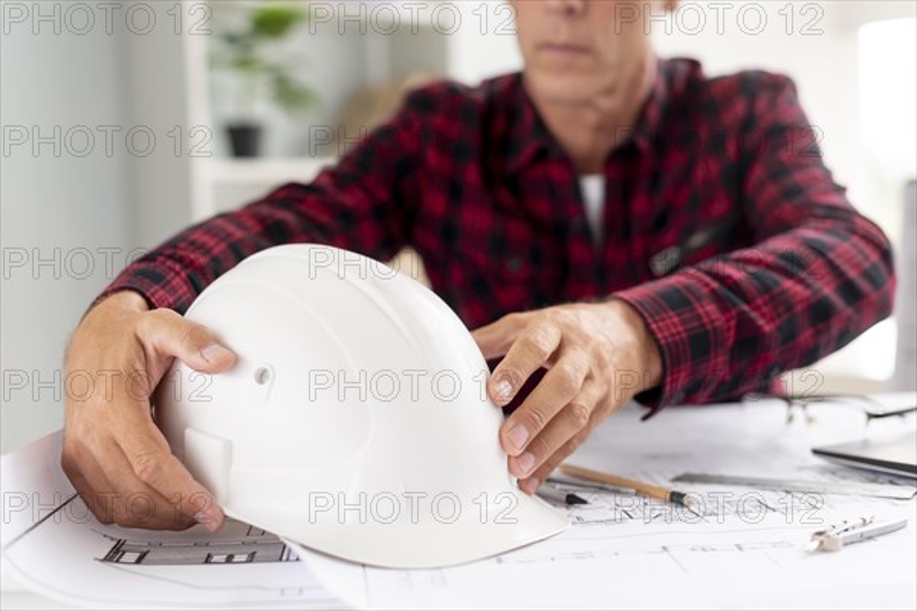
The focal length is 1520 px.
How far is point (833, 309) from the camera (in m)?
1.326
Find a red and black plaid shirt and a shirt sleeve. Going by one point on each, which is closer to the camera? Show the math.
Red and black plaid shirt: at (528, 231), depth: about 165.6 cm
Shirt sleeve: at (771, 277), depth: about 128.7 cm
Depths: 128.7 < 165.6
Closer: shirt sleeve
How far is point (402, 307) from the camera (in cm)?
100.5
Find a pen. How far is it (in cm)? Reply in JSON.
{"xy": [628, 484], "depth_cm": 112.2}
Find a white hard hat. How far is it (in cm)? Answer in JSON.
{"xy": [347, 416], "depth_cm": 97.5}
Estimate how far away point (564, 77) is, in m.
1.557
